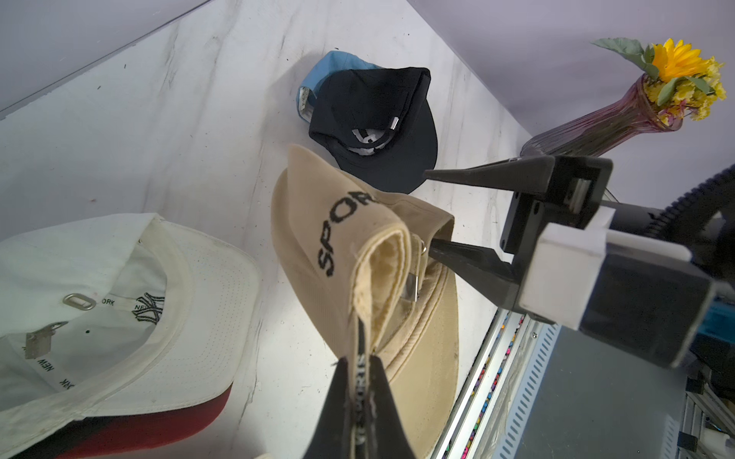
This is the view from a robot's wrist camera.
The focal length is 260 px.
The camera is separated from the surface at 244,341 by 34 centimeters.
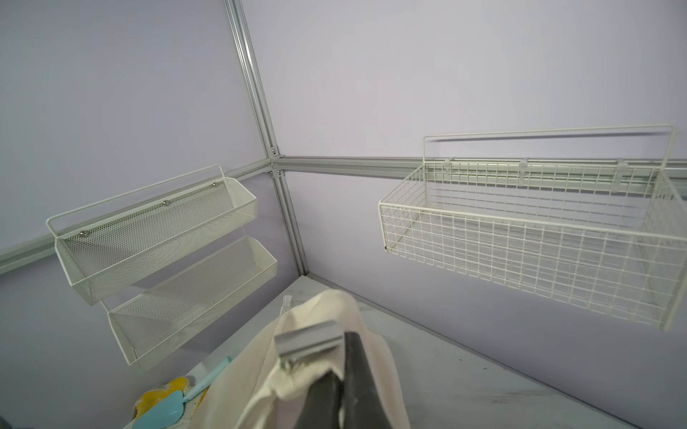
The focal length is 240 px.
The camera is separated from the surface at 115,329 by 47 centimeters.
